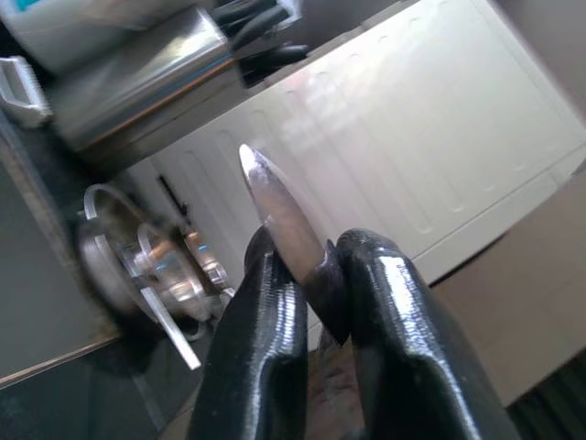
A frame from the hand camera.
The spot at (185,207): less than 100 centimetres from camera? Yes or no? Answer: yes
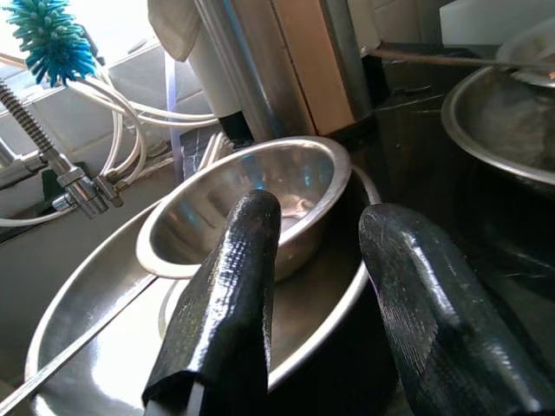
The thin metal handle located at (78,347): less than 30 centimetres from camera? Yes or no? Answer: yes
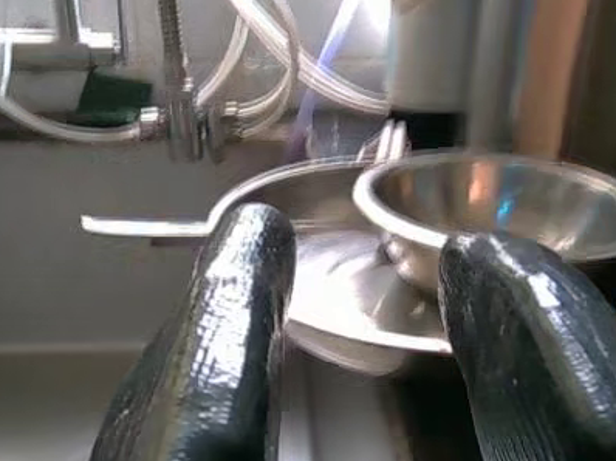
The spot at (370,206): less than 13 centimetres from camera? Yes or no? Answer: no
